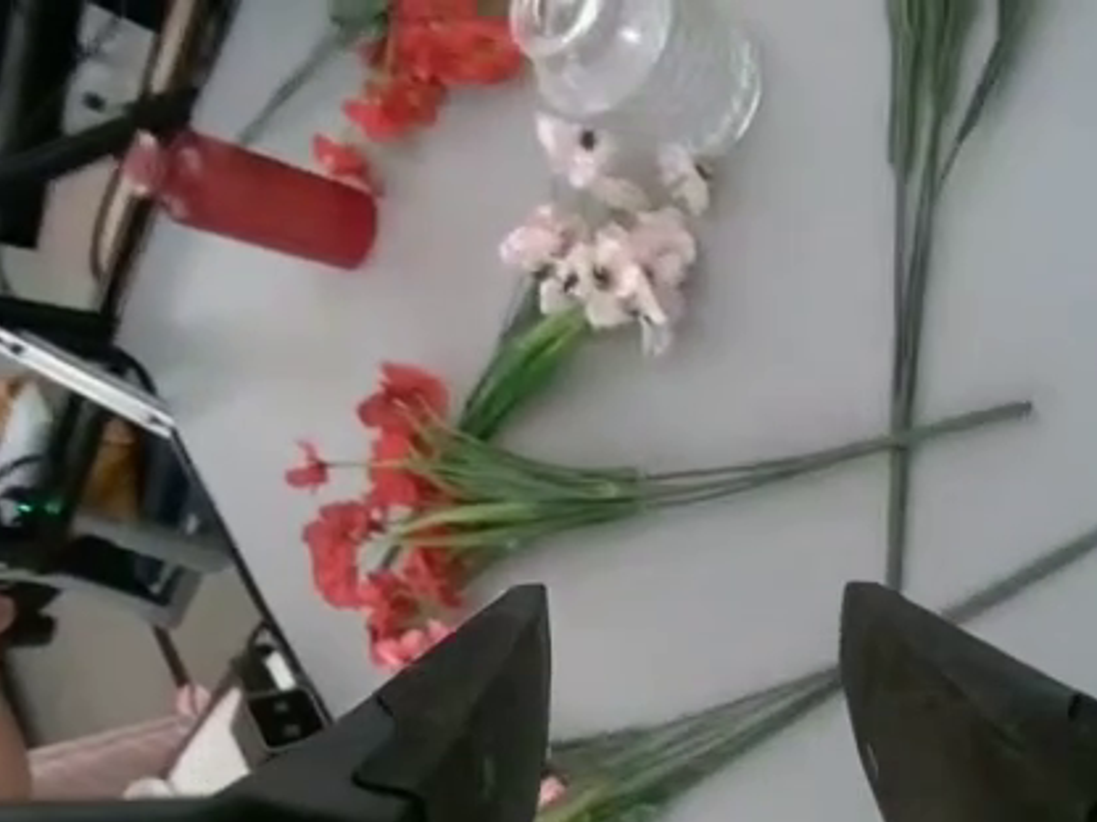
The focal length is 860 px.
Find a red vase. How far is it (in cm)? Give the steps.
Pixel: (262, 196)
Edge pixels: (237, 241), (263, 156)
Apparent size = √((263 − 237)² + (241 − 156)²) = 89 px
Physical size ≈ 5.0 cm
Distance = focal length × physical size ÷ apparent size = 860 × 5.0 ÷ 89 = 48.3 cm
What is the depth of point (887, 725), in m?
0.09
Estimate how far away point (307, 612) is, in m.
0.58
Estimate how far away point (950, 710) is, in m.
0.08
